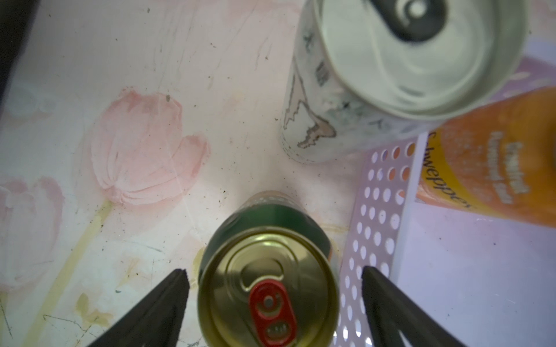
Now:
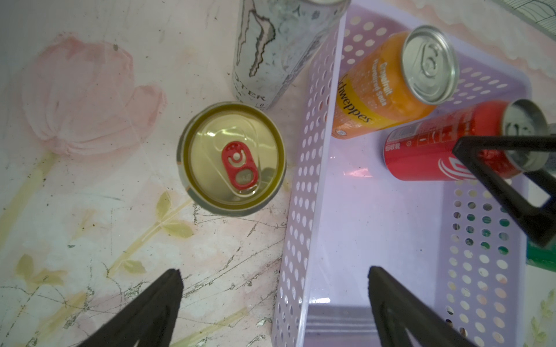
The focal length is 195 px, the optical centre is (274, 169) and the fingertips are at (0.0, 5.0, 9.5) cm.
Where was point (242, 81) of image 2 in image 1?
[289, 143]
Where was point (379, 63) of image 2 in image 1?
[505, 141]
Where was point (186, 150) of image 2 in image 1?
[208, 278]
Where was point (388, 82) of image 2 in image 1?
[520, 175]
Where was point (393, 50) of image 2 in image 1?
[540, 126]
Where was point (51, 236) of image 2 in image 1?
[103, 279]
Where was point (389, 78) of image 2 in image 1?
[526, 169]
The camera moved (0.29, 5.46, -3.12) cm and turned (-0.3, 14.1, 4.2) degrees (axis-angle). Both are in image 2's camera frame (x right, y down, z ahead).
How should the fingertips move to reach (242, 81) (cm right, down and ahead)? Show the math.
Match in image 1: (289, 143)
Lens distortion: small
With the camera's turn undone = (289, 143) rotated by (0.3, -14.1, -4.2) degrees = (239, 142)
Parallax in y = 142 - 81 = 61 px
Pixels from centre = 142 - 169 = -27 px
Depth = (focal length * move down - pixels from centre * move ahead) / parallax = (195 * 5.46 - (-27) * (-3.12)) / 61 = (1064.7 - 84.24) / 61 = 980.46 / 61 = 16.1 cm
Right of the camera ≈ -2.6 cm
Down from the camera ≈ -6.8 cm
Offset = (right, down, depth) - fingertips = (-2.6, -6.8, 16.1) - (0.0, 5.0, 9.5) = (-2.6, -11.8, 6.6) cm
If I closed now, would that point be between the fingertips? no
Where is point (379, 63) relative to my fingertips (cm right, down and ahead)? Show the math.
Match in image 1: (505, 141)
Lens distortion: small, but non-square pixels can throw off triangulation
Depth ≈ 14.7 cm
Right of the camera ≈ 8.0 cm
Down from the camera ≈ -7.5 cm
Offset = (right, down, depth) - fingertips = (8.0, -7.5, 14.7) - (0.0, 5.0, 9.5) = (8.0, -12.5, 5.2) cm
If I closed now, would that point be between the fingertips? no
